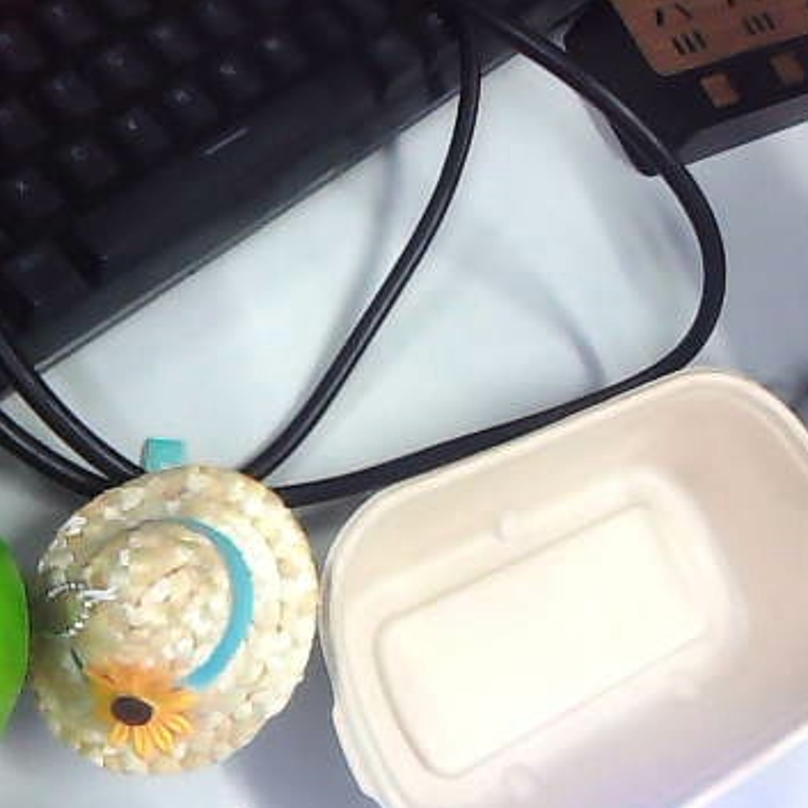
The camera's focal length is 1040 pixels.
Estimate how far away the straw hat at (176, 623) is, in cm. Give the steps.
Actual span ≈ 7.5 cm
Endpoints: (176, 463), (176, 772)
Apparent span = 772 − 463 = 309 px
Distance = focal length × actual span / apparent span = 1040 × 7.5 / 309 = 25.2 cm
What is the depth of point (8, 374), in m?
0.269
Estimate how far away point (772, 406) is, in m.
0.340
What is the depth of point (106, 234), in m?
0.290
